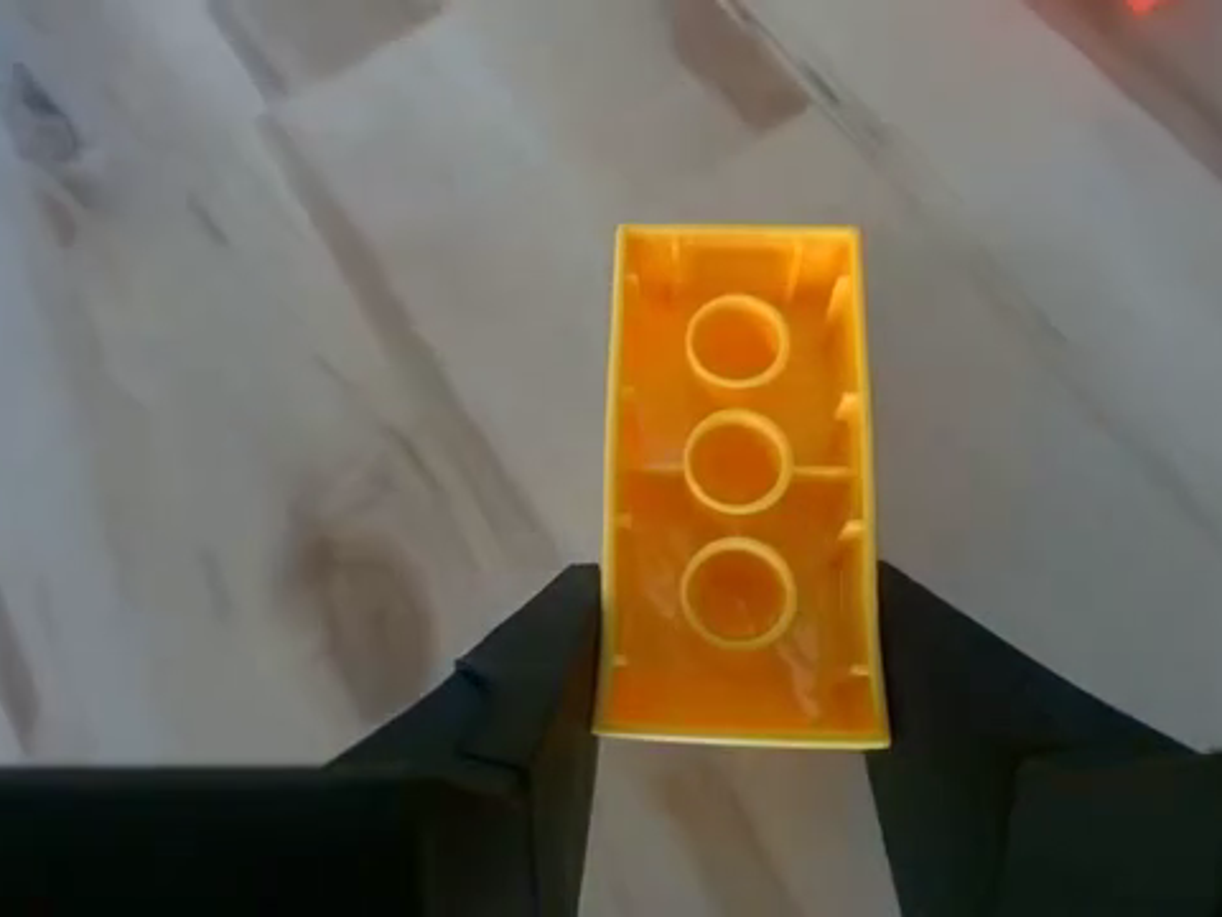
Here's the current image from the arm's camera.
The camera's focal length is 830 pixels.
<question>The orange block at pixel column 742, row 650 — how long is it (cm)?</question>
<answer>6.4 centimetres.</answer>
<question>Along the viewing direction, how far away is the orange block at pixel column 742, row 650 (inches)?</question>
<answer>3.7 inches.</answer>
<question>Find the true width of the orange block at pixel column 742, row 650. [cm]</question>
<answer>3.1 centimetres.</answer>
